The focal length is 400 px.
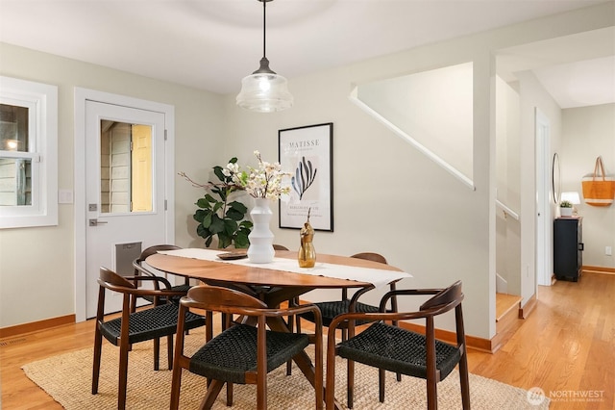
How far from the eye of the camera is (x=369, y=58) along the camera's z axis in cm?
368

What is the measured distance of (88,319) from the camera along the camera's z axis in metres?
3.82

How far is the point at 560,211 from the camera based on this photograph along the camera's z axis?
5891mm

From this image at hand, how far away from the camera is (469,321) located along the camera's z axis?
3156 millimetres

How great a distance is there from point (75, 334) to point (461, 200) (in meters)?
3.41

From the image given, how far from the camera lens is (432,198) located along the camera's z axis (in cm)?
332

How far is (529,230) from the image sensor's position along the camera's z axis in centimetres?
412

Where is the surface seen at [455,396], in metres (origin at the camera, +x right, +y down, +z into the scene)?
(0.86, 1.11, 2.34)

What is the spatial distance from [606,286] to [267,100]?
5.23m

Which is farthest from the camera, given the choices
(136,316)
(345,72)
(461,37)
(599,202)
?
(599,202)

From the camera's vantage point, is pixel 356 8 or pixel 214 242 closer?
pixel 356 8

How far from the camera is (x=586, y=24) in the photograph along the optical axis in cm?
267

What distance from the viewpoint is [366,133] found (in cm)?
370

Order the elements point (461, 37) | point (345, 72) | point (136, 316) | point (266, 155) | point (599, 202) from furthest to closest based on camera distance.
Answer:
point (599, 202) > point (266, 155) > point (345, 72) > point (461, 37) > point (136, 316)

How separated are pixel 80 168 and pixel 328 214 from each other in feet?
7.74

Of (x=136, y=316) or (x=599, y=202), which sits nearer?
(x=136, y=316)

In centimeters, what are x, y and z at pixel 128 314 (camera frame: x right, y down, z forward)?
(-90, 55, 201)

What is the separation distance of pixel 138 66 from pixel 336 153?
82.5 inches

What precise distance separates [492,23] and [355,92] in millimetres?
1349

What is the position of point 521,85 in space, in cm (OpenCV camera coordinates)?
(201, -113, 379)

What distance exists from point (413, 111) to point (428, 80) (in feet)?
1.13

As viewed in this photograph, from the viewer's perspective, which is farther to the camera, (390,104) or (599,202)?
(599,202)

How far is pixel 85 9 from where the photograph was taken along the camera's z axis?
2.69m
